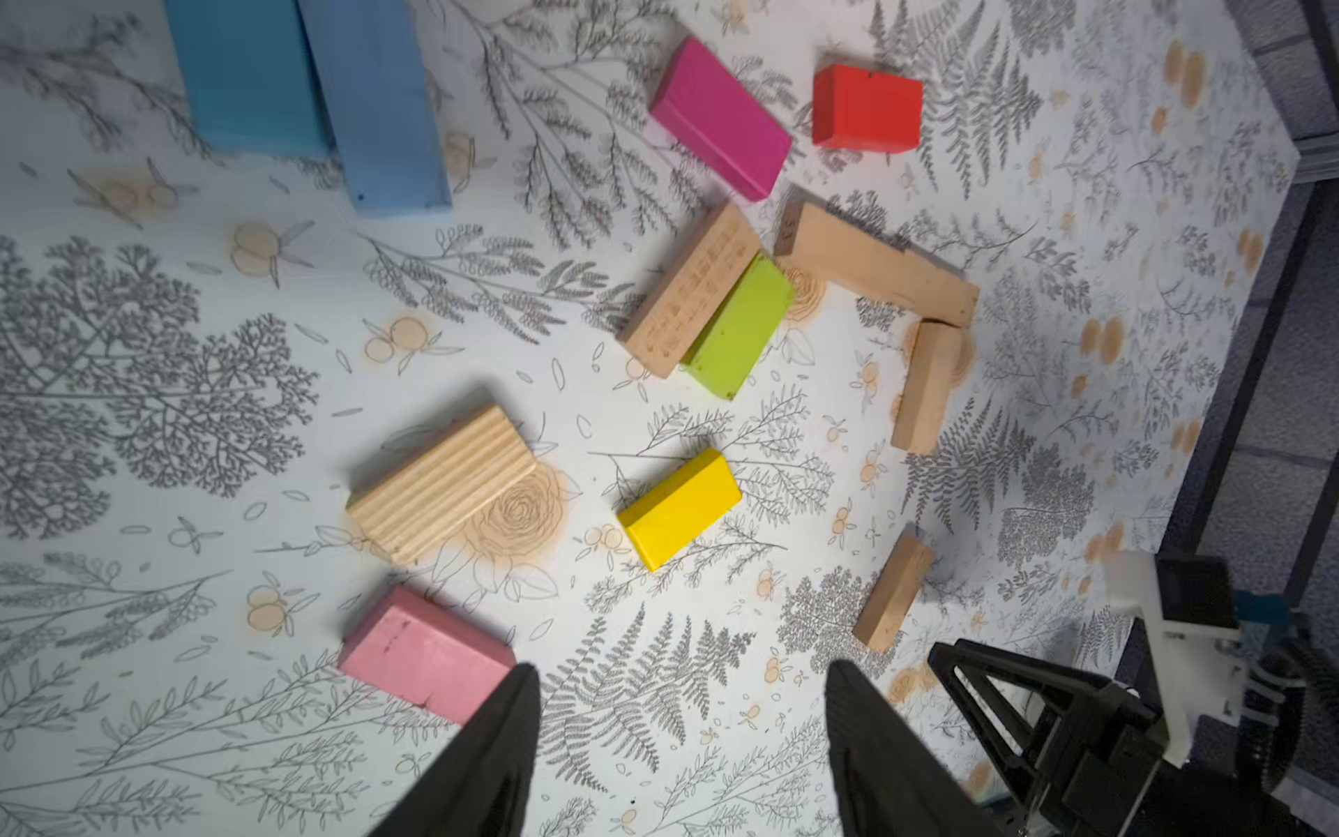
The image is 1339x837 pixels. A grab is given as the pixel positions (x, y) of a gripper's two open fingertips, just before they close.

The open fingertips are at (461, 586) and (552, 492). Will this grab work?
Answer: No

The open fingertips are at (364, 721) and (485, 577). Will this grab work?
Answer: Yes

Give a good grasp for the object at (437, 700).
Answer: [[388, 705], [478, 596]]

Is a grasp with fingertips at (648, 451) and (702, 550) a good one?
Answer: Yes

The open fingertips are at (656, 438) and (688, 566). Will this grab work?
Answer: Yes

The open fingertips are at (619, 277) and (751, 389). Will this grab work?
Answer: Yes

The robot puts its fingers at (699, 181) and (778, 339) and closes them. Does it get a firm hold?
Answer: Yes

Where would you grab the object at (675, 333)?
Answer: [[649, 250], [757, 370]]

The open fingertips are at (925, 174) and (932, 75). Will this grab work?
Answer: No

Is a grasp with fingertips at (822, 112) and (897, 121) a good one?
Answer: No

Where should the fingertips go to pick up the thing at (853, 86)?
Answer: [[858, 176], [865, 54]]

